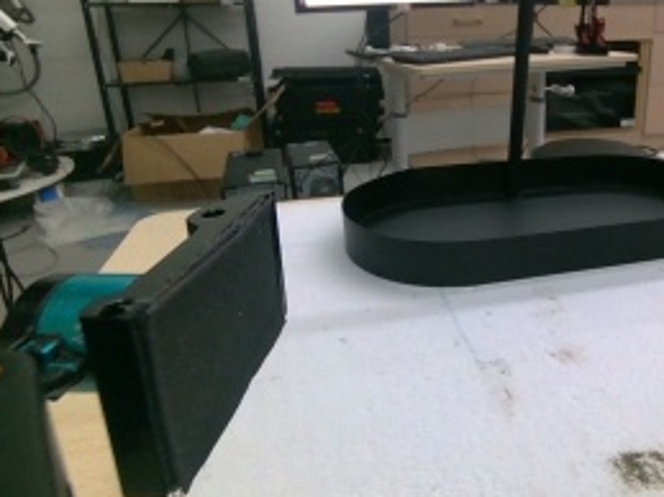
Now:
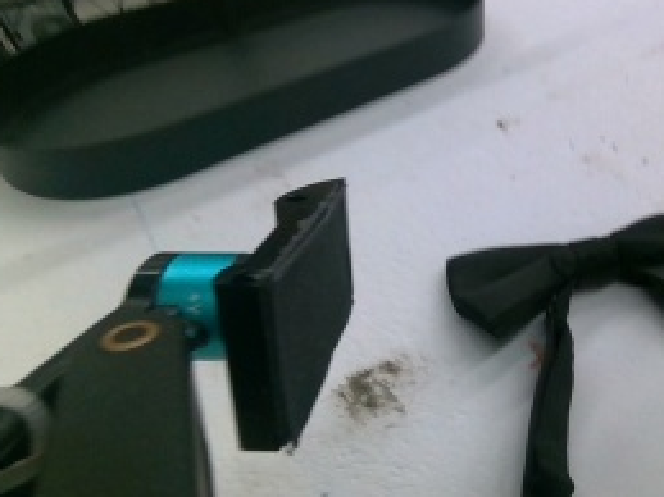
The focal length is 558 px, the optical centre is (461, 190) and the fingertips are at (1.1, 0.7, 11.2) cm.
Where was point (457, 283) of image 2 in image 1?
out of view
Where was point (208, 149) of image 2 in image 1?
[501, 267]
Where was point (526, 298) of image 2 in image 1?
out of view
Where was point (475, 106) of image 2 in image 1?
out of view
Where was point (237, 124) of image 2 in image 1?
[526, 252]
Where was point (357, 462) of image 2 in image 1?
out of view
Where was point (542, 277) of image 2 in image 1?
out of view
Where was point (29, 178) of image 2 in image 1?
[370, 257]
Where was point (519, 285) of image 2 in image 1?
out of view
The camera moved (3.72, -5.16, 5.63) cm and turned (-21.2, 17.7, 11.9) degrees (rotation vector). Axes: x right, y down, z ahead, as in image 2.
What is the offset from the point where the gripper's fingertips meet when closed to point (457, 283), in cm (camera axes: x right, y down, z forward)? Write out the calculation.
Same point in image 1: out of view, so can't triangulate
Estimated depth ≈ 19.5 cm
Right of the camera = (x - centre x) · depth / focal length = (457 - 461) · 19.5 / 558 = -0.1 cm
Down from the camera = (y - centre y) · depth / focal length = (283 - 190) · 19.5 / 558 = 3.2 cm
From the fingertips = (right, down, depth) - fingertips = (-0.1, 3.2, 19.5) - (1.1, 0.7, 11.2) = (-1.2, 2.5, 8.3) cm
Between the fingers? no
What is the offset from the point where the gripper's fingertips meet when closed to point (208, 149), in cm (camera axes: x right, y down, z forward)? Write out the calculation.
Same point in image 1: (501, 267)
Lens distortion: small
Corrected for the turn = (501, 267) rotated by (21.2, -17.7, -11.9) degrees = (318, 65)
Parallax in x = 318 - 208 = 110 px
Pixels from centre = 318 - 461 = -143 px
Depth = (focal length · move right - pixels from centre · move ahead) / parallax = (558 · 3.72 - (-143) · 5.63) / 110 = (2075.76 - (-805.09)) / 110 = 2880.85 / 110 = 26.2 cm
Right of the camera = (x - centre x) · depth / focal length = (208 - 461) · 26.2 / 558 = -11.9 cm
Down from the camera = (y - centre y) · depth / focal length = (149 - 190) · 26.2 / 558 = -1.9 cm
From the fingertips = (right, down, depth) - fingertips = (-11.9, -1.9, 26.2) - (1.1, 0.7, 11.2) = (-13.0, -2.6, 15.0) cm
Between the fingers? no
